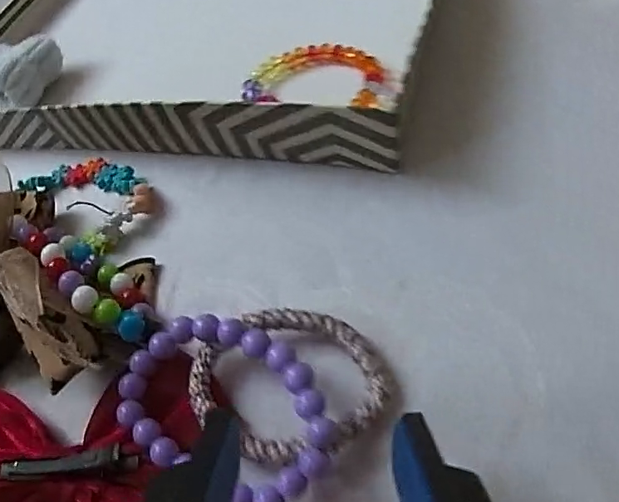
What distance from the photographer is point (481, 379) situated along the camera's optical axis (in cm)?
15.6

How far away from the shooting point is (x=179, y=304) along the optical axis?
19.1 cm

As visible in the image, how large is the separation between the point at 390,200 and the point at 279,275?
0.05 metres

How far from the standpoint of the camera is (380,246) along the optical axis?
19.0 centimetres

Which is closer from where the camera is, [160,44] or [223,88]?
[223,88]

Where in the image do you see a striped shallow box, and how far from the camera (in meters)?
(167, 134), 0.222 meters

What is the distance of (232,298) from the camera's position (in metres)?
0.19

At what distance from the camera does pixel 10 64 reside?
262 millimetres

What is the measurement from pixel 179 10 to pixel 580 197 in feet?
0.91

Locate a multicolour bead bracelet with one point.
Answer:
(85, 283)

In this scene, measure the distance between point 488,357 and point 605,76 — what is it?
17.0cm

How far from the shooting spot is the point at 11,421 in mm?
161

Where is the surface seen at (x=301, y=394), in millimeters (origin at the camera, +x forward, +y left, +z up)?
(149, 3, -43)

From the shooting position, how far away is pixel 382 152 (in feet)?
0.65

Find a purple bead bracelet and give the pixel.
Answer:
[249, 391]

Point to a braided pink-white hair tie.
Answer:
(374, 374)

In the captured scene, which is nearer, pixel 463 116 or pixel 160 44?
pixel 463 116

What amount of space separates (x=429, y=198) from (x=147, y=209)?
0.12 metres

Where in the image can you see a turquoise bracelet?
(85, 175)

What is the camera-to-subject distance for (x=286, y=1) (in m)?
0.29

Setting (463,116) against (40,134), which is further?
(40,134)

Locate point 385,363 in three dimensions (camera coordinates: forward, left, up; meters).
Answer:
(0.165, -0.025, -0.037)

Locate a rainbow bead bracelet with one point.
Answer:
(325, 67)
